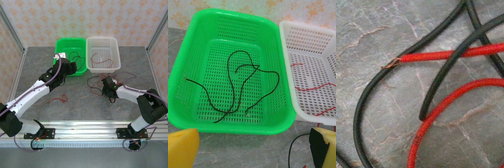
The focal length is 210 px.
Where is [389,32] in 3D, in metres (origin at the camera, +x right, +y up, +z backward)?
(-0.014, 0.024, -0.102)

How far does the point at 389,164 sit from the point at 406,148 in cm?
1.2

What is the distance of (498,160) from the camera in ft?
0.299

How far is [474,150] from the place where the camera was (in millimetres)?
93

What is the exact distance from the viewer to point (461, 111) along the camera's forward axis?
0.095 metres

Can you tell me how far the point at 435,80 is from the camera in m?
0.092

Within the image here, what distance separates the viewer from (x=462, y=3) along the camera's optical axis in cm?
9.4

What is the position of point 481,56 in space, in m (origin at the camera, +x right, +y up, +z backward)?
(0.027, 0.012, -0.094)

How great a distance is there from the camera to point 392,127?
0.100 m

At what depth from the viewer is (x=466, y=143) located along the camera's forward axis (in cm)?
9.4

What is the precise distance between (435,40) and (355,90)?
4.5 centimetres

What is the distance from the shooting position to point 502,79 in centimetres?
8.8

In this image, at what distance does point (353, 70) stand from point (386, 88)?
1.9 cm

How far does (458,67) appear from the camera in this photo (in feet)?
0.313

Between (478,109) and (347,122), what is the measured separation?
0.209ft

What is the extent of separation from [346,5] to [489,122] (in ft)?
0.288

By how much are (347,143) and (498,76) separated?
0.259ft

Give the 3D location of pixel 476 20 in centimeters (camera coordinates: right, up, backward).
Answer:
(2.4, 2.6, -9.0)
